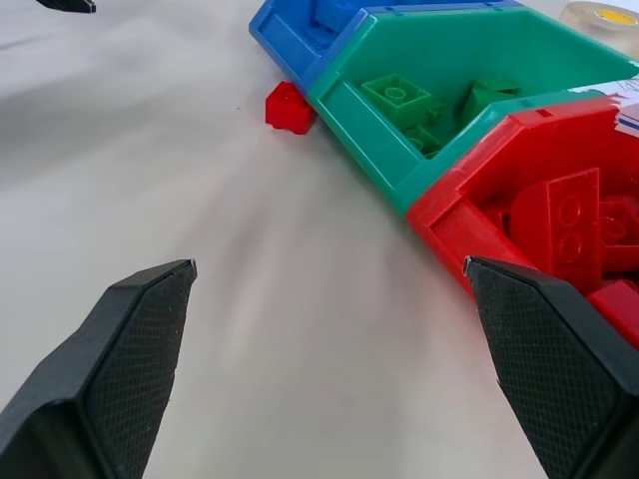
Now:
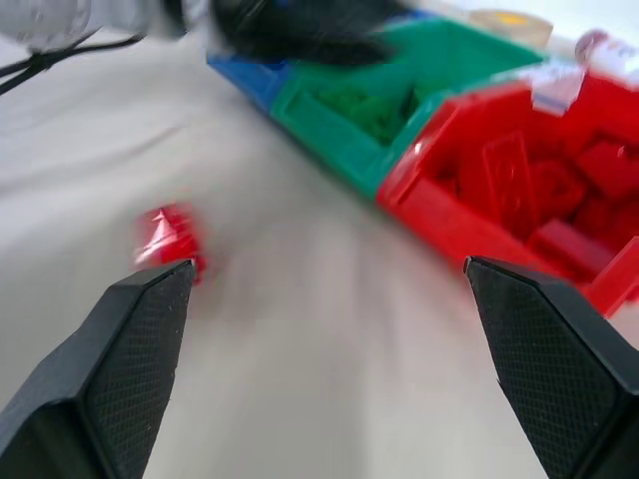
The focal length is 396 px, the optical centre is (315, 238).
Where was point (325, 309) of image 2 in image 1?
[328, 337]
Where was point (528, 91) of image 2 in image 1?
[613, 114]
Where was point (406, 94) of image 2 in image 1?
[464, 92]
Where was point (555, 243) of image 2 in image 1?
[617, 313]
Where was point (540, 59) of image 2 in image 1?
[635, 71]
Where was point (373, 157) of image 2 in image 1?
[412, 167]
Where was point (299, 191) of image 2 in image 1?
[324, 190]
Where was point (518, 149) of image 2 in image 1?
[590, 186]
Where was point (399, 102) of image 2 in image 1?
[455, 101]
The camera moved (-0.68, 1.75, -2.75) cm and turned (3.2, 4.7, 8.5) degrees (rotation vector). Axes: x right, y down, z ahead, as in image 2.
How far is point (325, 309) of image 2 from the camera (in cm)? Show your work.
In image 1: (328, 337)
Lens distortion: small
With the camera's turn undone = (328, 337) rotated by (-3.2, -4.7, -8.5) degrees = (312, 360)
Parallax in y = 360 - 309 = 51 px
Pixels from centre = 360 - 238 = 122 px
Depth = (focal length × move down - pixels from centre × move ahead) / parallax = (396 × 1.75 - 122 × (-2.75)) / 51 = (693 - (-335.5)) / 51 = 1028.5 / 51 = 20.2 cm
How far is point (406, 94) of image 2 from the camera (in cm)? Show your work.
In image 1: (464, 92)
Lens distortion: small
With the camera's turn undone = (464, 92) rotated by (-3.2, -4.7, -8.5) degrees = (405, 103)
Parallax in y = 103 - 94 = 9 px, too small to triangulate
Depth by eye ≈ 35.0 cm
